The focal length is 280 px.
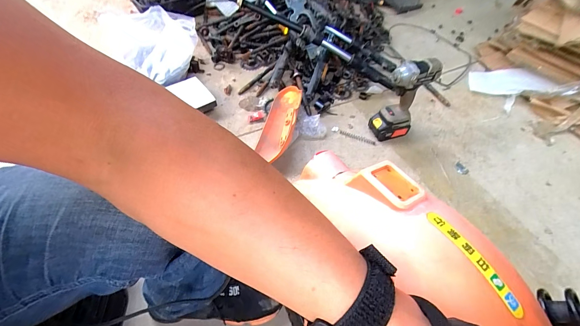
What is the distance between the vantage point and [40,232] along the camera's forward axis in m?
0.22

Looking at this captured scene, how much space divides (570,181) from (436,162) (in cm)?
38.7

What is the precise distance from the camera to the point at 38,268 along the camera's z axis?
0.23 metres

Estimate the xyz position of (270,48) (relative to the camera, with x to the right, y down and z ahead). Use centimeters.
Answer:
(-7.7, -45.8, 111.2)

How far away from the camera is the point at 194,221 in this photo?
0.15 meters

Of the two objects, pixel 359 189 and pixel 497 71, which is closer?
pixel 359 189

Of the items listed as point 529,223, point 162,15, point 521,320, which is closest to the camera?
point 521,320

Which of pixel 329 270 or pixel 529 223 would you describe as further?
pixel 529 223

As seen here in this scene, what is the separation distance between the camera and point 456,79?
3.554 ft

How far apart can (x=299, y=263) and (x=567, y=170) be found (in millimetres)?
1089

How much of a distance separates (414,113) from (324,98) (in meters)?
0.32

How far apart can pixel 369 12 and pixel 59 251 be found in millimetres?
1407

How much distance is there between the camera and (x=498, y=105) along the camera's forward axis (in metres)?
1.01

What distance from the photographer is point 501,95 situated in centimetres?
103.0

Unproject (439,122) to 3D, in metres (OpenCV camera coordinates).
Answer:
(0.510, -0.138, 0.948)

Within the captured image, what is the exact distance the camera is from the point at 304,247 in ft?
0.51

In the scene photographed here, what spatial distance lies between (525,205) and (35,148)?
101.7 centimetres

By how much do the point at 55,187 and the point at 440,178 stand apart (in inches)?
33.50

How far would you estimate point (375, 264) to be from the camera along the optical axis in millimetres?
175

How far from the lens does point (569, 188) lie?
80.3cm

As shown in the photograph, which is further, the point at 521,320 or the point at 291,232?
the point at 521,320

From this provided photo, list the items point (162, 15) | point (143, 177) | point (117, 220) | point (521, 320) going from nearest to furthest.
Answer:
1. point (143, 177)
2. point (117, 220)
3. point (521, 320)
4. point (162, 15)

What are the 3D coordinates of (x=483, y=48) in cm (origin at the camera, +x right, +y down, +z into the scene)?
(85.8, -50.8, 122.7)
